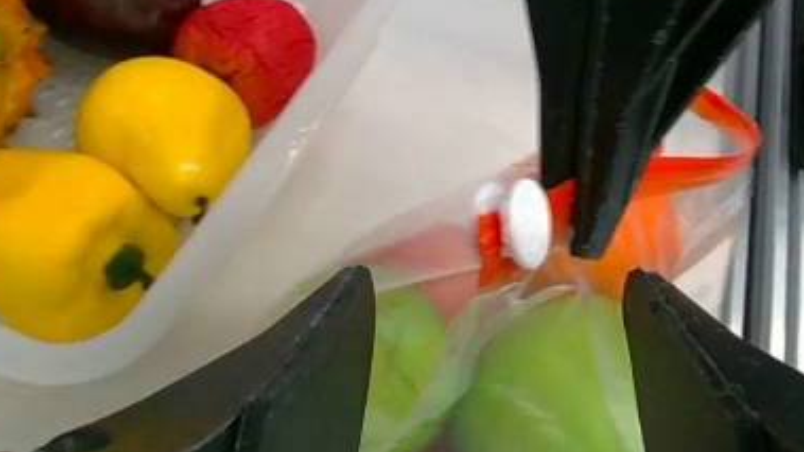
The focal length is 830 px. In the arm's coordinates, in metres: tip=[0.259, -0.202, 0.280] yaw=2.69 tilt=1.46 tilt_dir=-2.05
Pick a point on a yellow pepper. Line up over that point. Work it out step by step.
Yellow pepper: at (54, 234)
Spot straight below the gripper: (506, 295)
Offset right in the image ≈ -0.130 m
Offset up in the image ≈ 0.094 m
Image right, in the arm's axes = (cos(yaw), sin(yaw)) = (cos(2.69), sin(2.69)) = (-0.900, 0.436)
Image up, in the arm's axes = (-sin(yaw), cos(yaw)) = (-0.436, -0.900)
Move = offset right · image right + offset up · image up = -0.130 · (-0.900, 0.436) + 0.094 · (-0.436, -0.900) = (0.076, -0.141) m
Target = tip + move = (0.259, -0.202) + (0.076, -0.141) = (0.335, -0.343) m
Length of the move = √(0.076² + (-0.141)²) = 0.160 m
Lined up to begin with (within 0.02 m)? 0.160 ≥ 0.02, so no
